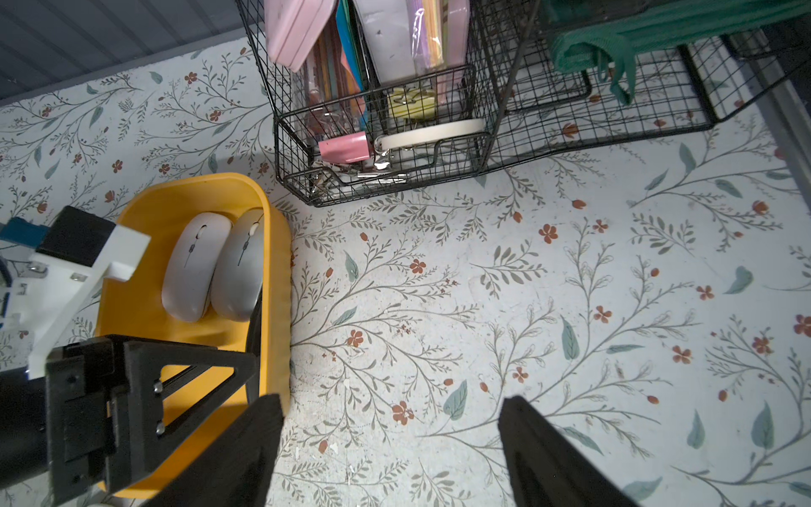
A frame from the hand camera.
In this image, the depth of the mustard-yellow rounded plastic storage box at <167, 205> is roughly 29.4 cm.
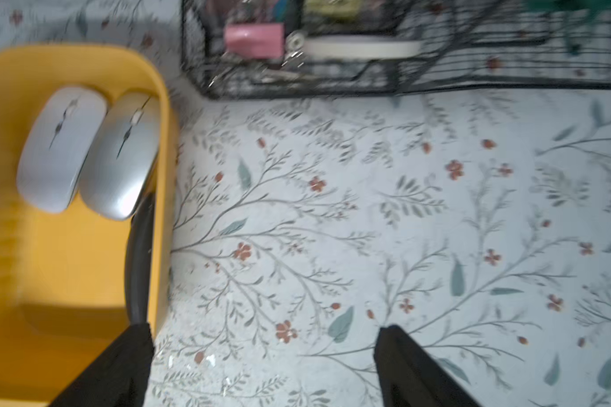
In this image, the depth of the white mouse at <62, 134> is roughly 26.4 cm.
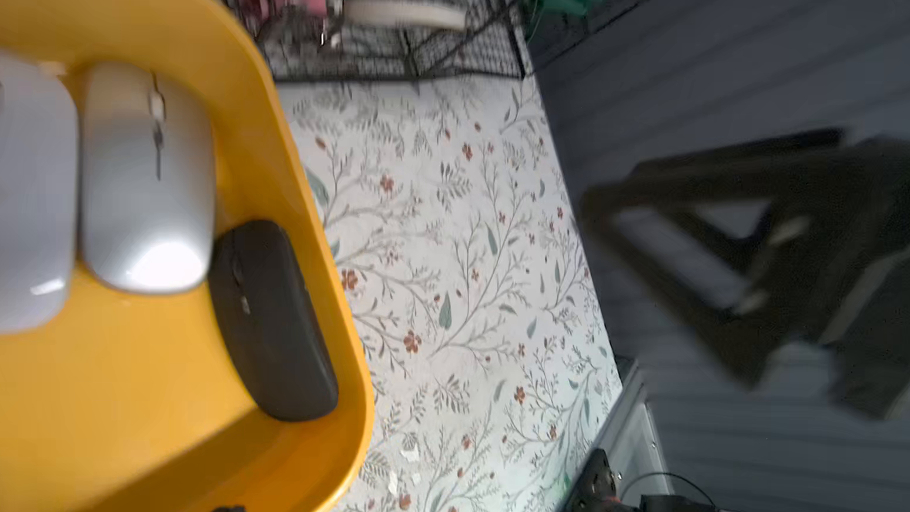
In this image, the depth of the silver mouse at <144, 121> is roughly 19.0 cm.
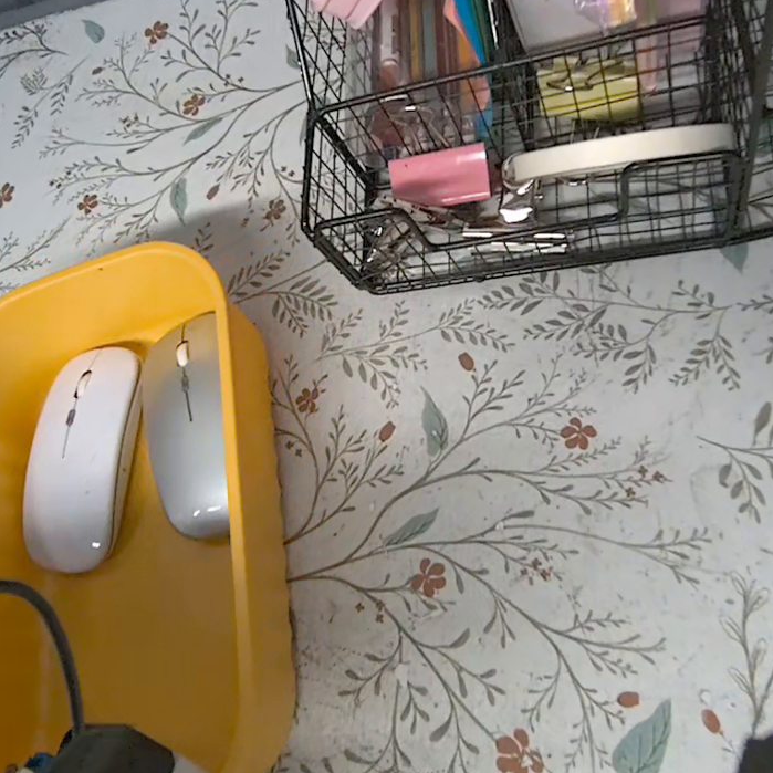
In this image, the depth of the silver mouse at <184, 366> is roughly 37.7 cm.
